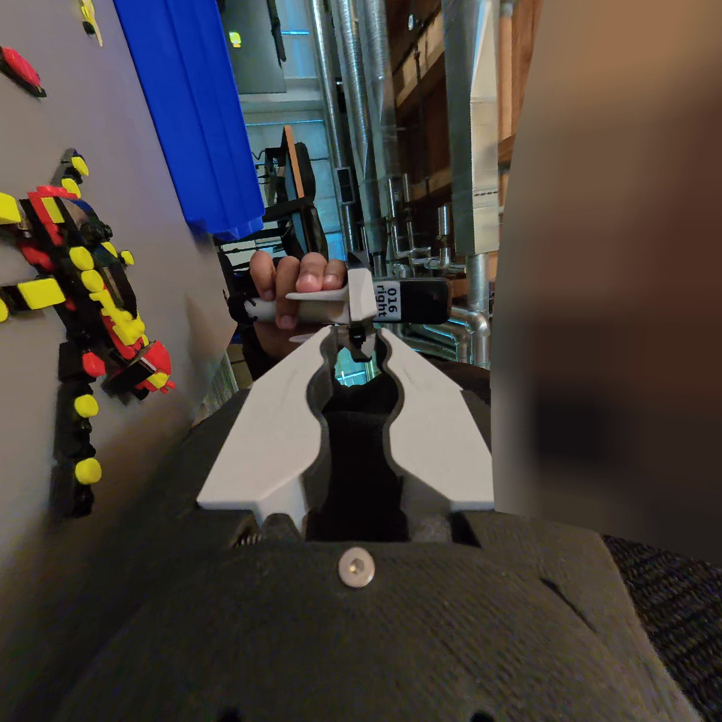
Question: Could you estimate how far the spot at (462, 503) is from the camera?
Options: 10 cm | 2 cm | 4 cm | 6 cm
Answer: 6 cm

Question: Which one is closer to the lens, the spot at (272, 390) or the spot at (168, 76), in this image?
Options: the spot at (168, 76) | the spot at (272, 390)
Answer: the spot at (272, 390)

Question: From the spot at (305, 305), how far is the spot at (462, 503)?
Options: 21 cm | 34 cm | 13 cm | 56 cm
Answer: 21 cm

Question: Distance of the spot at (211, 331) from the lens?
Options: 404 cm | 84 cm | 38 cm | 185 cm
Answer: 38 cm

